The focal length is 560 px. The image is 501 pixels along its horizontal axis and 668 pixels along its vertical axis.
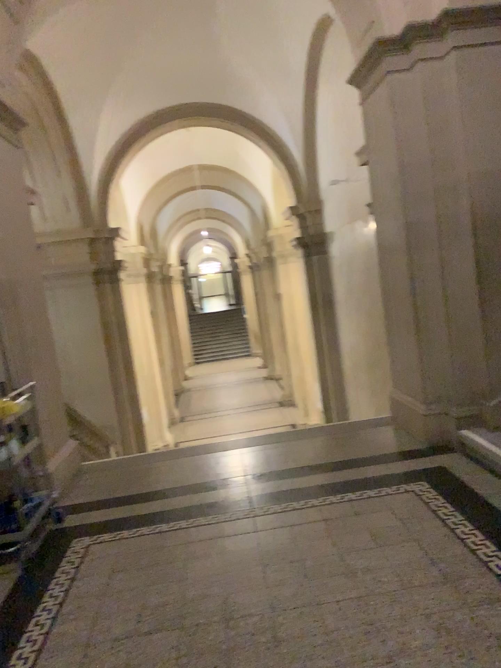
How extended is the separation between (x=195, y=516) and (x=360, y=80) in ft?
11.5

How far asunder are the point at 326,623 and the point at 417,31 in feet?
12.3

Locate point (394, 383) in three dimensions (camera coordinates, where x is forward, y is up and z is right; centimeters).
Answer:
(479, -45, 123)

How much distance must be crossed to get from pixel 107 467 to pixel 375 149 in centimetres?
346

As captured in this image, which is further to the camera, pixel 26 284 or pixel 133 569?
pixel 26 284

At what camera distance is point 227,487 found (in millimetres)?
3965

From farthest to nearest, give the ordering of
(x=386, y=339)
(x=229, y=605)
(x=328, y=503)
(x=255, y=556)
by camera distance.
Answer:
(x=386, y=339) → (x=328, y=503) → (x=255, y=556) → (x=229, y=605)

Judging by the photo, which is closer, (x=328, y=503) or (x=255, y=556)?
(x=255, y=556)

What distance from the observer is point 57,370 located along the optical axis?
187 inches

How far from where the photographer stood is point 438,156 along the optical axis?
3.95 m

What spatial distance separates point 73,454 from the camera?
15.0 ft

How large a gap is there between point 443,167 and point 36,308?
3209 millimetres

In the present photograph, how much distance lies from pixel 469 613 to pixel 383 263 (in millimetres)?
2820

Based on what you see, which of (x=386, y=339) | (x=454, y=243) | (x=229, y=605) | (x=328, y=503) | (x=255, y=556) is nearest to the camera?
(x=229, y=605)

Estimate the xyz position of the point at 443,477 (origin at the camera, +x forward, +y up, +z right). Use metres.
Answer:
(3.60, -0.94, 1.25)

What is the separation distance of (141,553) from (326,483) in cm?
134

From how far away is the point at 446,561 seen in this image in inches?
104

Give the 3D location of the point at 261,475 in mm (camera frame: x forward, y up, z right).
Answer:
(4129, -1063, 70)

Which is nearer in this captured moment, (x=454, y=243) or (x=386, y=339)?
(x=454, y=243)

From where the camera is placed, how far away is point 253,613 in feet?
8.00

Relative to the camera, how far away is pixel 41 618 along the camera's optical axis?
2637 mm

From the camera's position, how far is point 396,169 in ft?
13.7

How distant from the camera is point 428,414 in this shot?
14.3ft
